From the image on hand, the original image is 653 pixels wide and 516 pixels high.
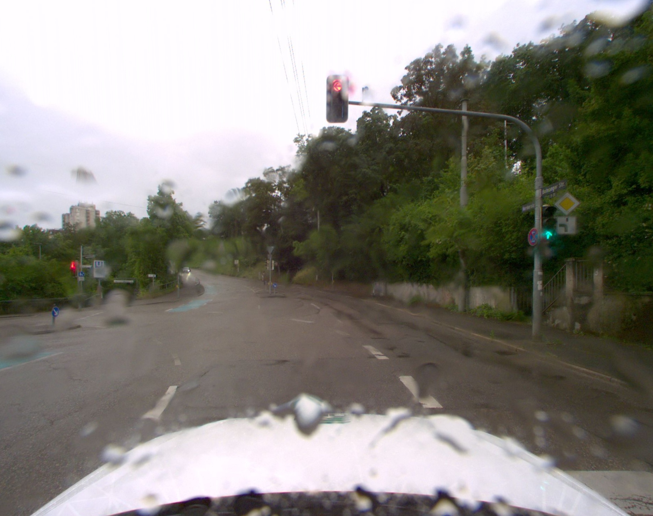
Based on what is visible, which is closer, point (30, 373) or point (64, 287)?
point (30, 373)

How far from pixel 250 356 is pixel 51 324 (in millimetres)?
12832

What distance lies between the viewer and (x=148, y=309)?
2031 centimetres

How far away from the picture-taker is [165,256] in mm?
33507

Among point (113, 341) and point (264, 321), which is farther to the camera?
point (264, 321)

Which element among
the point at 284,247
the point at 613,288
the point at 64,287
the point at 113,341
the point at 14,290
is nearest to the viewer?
the point at 613,288

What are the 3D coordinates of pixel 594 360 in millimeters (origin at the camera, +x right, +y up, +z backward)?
(4949, -1885, -6304)

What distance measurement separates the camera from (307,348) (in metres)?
7.71

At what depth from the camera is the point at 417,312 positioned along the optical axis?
15.2 meters

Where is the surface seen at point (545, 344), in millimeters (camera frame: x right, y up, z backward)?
(4901, -1918, -7623)

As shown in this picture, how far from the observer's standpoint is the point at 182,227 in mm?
38625

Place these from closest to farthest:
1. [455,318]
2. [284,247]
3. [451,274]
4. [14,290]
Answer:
[455,318] < [451,274] < [14,290] < [284,247]

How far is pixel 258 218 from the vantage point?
5374 cm

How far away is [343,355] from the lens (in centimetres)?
700

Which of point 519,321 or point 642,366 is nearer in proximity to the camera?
point 642,366

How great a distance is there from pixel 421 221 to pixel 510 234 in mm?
7493

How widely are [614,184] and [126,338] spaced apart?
44.2ft

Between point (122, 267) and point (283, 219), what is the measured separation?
3423 cm

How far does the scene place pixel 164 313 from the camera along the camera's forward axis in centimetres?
1763

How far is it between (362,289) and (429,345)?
22.9m

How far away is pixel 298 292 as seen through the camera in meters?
34.6

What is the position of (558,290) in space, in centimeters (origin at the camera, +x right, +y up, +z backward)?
(786, -112, -1173)

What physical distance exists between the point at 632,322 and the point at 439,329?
184 inches
